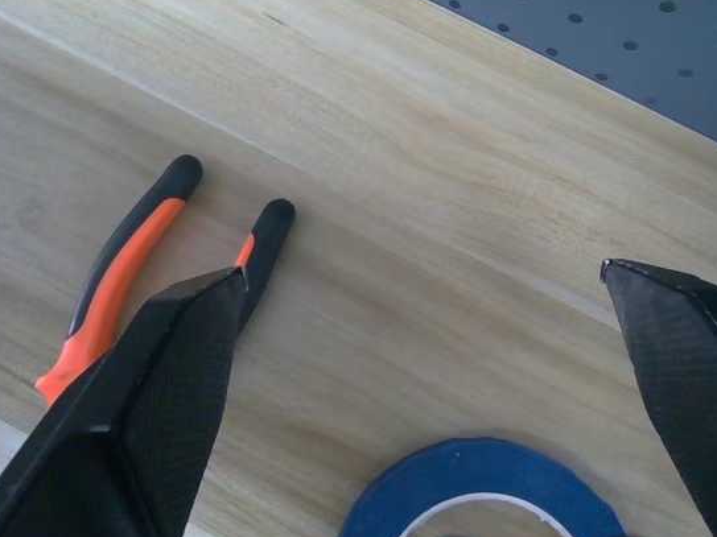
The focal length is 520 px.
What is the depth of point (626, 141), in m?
0.234
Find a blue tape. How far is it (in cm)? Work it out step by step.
Position in the image: (483, 463)
Edge pixels: (363, 492), (598, 496)
Size in the image = sqrt((598 - 363)^2 + (496 - 492)^2) = 235 px
True size ≈ 8.1 cm
Distance from the camera = focal length * true size / size in the image = 520 * 8.1 / 235 = 17.9 cm
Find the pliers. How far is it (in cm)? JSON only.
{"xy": [123, 277], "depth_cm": 17.7}
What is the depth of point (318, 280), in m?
0.200
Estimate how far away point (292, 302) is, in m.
0.196
